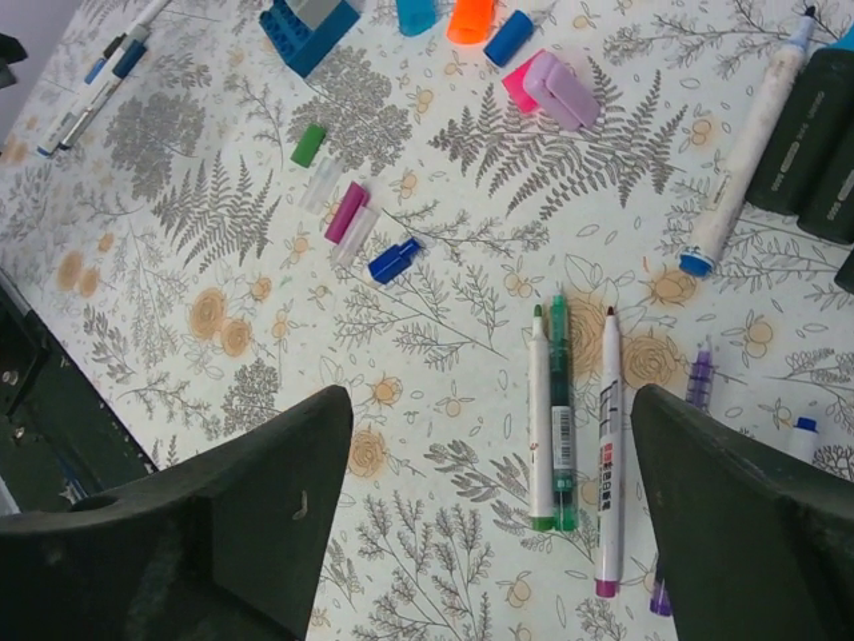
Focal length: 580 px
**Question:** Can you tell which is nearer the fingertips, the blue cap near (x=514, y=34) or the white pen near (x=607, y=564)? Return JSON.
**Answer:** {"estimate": "white pen"}

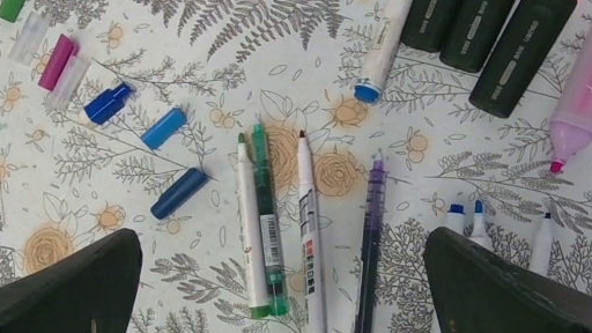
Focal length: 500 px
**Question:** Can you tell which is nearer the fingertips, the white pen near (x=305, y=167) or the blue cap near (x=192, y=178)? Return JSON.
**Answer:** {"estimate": "white pen"}

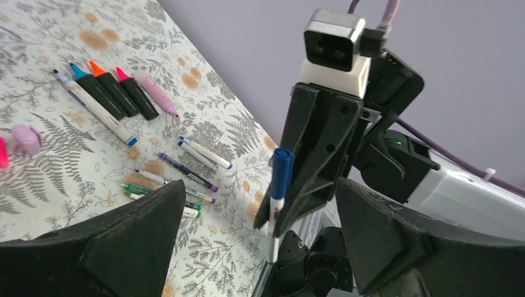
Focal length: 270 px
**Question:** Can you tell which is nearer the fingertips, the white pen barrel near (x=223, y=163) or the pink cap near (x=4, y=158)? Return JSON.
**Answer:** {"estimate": "pink cap"}

